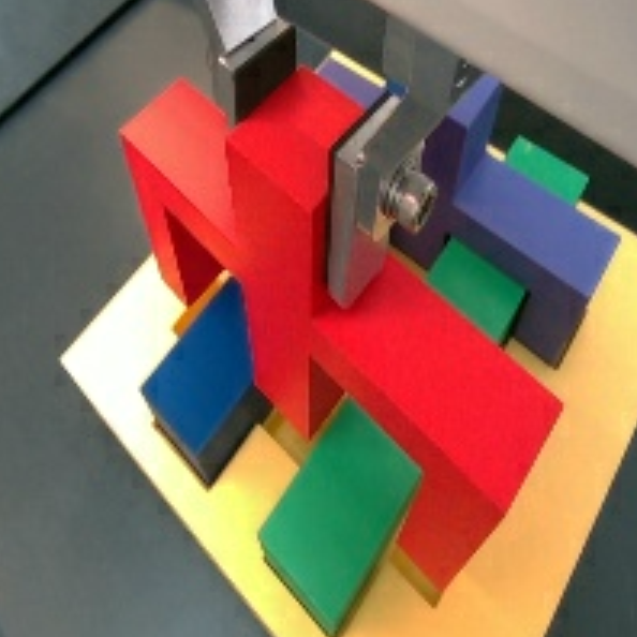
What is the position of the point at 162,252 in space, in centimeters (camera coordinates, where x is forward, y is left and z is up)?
(22.5, 7.2, 2.3)

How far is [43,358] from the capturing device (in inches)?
12.19

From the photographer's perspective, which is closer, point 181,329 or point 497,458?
point 497,458

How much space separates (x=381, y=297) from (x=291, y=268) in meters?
0.03

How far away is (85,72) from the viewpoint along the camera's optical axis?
42.4 centimetres

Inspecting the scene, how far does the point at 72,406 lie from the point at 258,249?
20.2 centimetres

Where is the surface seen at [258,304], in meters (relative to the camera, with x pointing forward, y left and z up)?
(0.176, 0.021, 0.004)

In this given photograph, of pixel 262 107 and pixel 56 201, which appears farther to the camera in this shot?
pixel 56 201

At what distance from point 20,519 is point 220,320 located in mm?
157

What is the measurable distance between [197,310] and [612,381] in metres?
0.20

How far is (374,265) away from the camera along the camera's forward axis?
14.9cm

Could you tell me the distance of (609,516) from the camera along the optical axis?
268mm

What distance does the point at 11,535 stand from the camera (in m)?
0.27

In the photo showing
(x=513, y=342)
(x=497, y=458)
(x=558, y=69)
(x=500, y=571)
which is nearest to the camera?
(x=558, y=69)

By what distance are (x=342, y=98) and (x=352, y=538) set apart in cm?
11.5

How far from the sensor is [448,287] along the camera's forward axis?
22.9cm

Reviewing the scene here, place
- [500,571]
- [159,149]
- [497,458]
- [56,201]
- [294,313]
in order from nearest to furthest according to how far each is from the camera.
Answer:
[497,458], [294,313], [159,149], [500,571], [56,201]

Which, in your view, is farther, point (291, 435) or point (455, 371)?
point (291, 435)

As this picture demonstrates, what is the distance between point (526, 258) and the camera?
0.22 m

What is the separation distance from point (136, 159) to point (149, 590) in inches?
6.57

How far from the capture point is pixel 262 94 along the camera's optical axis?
0.467 feet

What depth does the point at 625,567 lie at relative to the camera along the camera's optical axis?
0.845 ft

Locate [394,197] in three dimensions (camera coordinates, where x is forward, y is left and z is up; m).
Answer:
(0.120, -0.018, 0.021)
